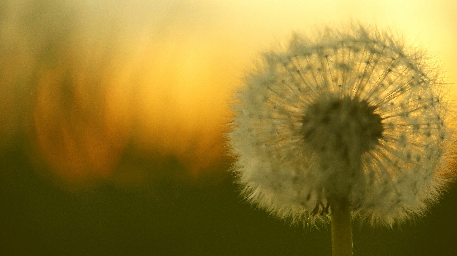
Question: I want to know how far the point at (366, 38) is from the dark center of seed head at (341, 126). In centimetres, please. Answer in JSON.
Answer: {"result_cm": 2.1}

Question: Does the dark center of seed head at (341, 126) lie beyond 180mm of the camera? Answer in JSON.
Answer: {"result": false}

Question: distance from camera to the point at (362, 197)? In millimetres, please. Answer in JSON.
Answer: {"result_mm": 75}

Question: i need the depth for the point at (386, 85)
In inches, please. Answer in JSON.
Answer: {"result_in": 3.1}

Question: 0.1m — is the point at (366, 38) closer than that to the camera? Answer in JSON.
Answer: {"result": true}

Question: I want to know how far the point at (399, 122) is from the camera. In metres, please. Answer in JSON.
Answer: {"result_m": 0.079}

